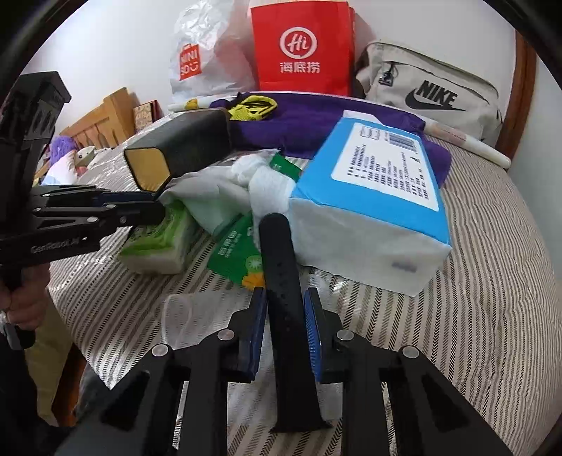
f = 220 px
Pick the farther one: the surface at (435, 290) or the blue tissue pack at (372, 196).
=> The surface at (435, 290).
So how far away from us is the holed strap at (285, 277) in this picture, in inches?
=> 4.7 in.
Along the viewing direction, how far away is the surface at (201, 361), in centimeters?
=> 6.0 cm.
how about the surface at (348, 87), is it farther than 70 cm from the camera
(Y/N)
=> N.
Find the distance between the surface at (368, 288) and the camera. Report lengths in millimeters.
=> 132 mm.
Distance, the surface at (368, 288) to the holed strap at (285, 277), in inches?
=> 2.3 in.
